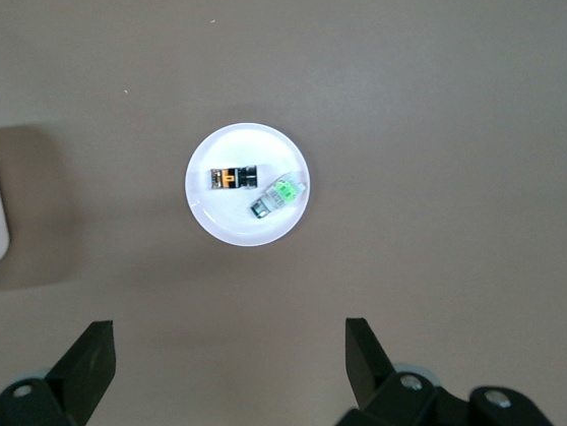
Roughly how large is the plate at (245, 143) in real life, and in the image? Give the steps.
Actual size ≈ 18.4 cm
Edges: (185, 184), (309, 184)
Size in the image = 309 - 185 = 124 px
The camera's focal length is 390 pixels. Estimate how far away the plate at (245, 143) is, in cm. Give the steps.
Depth = focal length * actual size / size in the image = 390 * 18.4 / 124 = 57.9 cm
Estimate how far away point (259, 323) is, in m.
0.625
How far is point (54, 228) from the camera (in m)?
0.623
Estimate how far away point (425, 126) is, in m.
0.579
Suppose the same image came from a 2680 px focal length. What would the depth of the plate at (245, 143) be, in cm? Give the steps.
Depth = focal length * actual size / size in the image = 2680 * 18.4 / 124 = 397.7 cm
